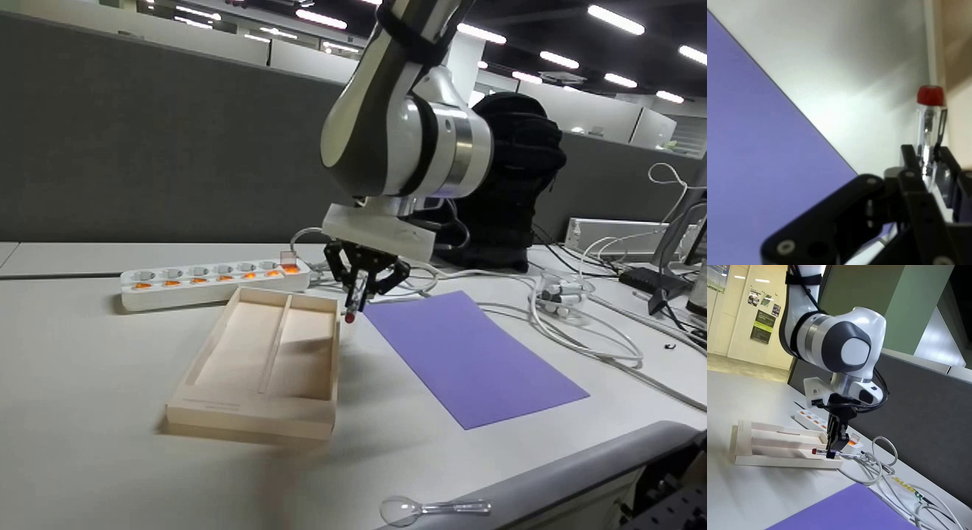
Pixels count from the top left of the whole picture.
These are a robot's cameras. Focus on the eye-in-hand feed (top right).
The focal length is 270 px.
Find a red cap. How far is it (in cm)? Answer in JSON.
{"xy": [931, 96], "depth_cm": 15.8}
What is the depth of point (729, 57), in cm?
19.3
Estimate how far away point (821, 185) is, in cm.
25.3
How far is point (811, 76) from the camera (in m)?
0.205
